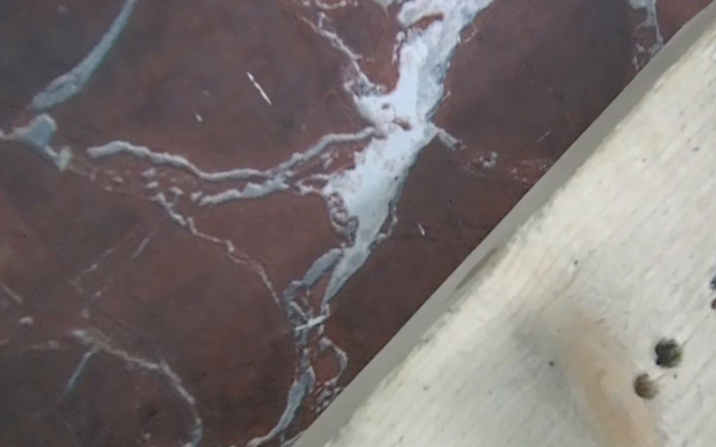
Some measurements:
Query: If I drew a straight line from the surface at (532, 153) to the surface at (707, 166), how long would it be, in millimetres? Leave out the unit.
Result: 48
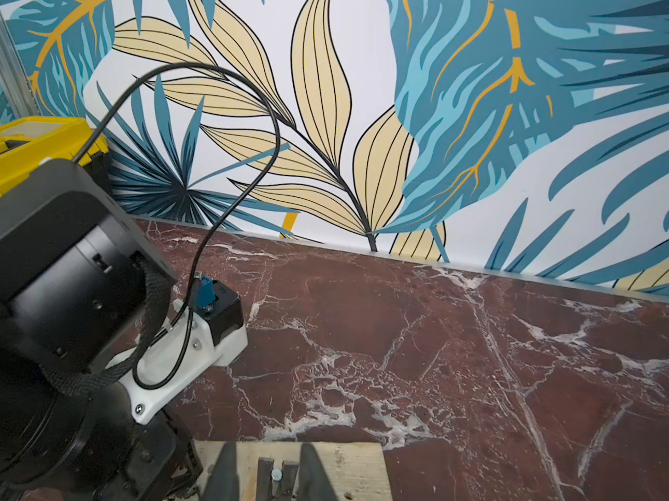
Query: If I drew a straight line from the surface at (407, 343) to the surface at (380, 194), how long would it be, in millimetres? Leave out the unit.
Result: 226
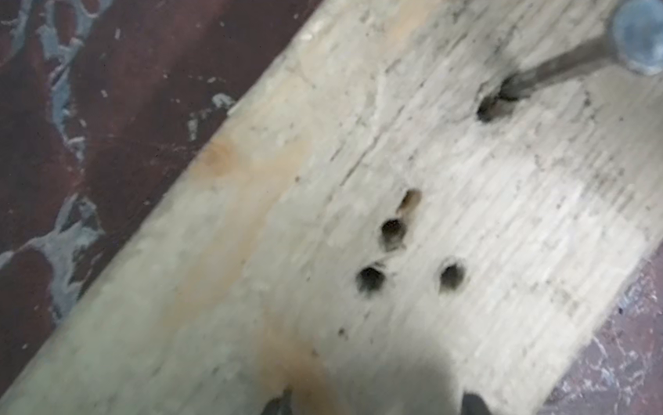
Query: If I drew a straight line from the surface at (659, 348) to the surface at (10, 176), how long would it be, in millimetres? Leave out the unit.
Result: 177
